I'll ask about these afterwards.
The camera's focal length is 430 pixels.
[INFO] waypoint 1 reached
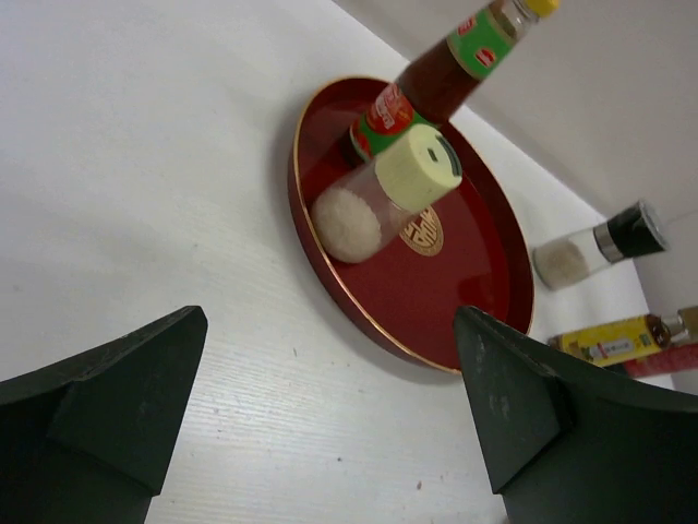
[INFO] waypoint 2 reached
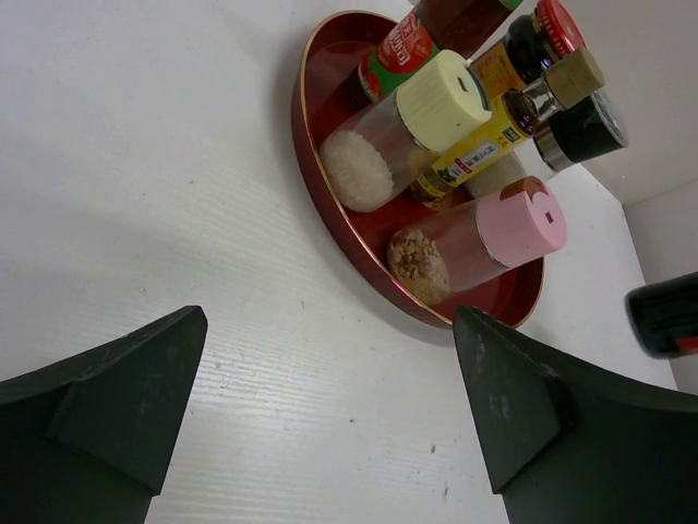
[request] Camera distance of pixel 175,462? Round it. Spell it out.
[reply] eighteen centimetres
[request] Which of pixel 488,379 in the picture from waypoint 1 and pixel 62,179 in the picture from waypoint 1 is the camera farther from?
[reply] pixel 62,179 in the picture from waypoint 1
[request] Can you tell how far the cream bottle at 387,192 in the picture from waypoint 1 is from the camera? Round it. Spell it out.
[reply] twenty-seven centimetres
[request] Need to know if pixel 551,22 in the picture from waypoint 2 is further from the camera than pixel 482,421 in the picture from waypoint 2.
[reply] yes
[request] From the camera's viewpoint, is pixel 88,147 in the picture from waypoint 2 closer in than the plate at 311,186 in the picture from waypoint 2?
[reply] yes
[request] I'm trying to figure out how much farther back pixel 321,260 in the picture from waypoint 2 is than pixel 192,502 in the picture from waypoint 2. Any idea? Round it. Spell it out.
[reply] nine centimetres
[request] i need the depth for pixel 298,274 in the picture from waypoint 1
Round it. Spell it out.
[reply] thirty-one centimetres
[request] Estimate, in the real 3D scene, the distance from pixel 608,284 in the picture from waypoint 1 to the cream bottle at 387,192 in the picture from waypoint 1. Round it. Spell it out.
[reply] fifty-six centimetres
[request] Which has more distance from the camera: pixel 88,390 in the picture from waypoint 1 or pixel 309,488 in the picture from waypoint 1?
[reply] pixel 309,488 in the picture from waypoint 1
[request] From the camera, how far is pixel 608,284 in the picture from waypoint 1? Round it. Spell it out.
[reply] sixty-six centimetres
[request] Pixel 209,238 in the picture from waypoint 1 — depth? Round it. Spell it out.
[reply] twenty-eight centimetres
